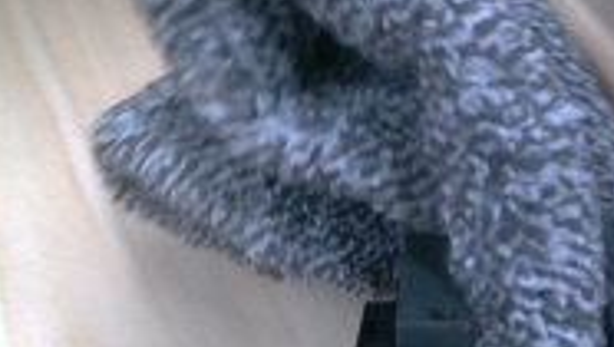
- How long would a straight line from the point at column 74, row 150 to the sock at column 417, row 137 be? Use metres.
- They're about 0.099 metres apart.
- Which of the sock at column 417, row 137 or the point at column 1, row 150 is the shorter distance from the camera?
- That's the sock at column 417, row 137.
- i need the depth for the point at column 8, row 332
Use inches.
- 5.8 inches from the camera.
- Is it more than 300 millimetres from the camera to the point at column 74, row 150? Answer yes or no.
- No
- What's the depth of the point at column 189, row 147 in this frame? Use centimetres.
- Maybe 11.5 centimetres.
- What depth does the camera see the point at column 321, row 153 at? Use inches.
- The point at column 321, row 153 sits about 3.7 inches away.
